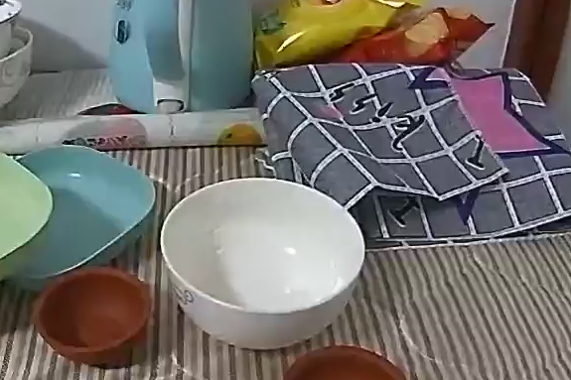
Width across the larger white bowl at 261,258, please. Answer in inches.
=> 4.6
